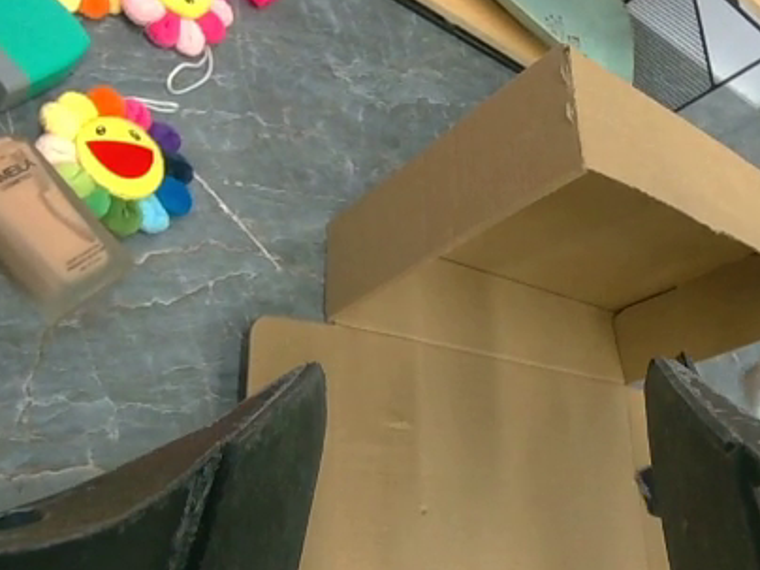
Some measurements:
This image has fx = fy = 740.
Would packing the foundation bottle at <2, 194> away shrink the tally of items right of the gripper in the camera's view?
No
For someone looking through this camera's viewfinder, is the paper box at <576, 236> on their right or left?
Right
Moving sideways at a steady speed, the paper box at <576, 236> would exit the picture slowest by heading which way, left or right?
Left
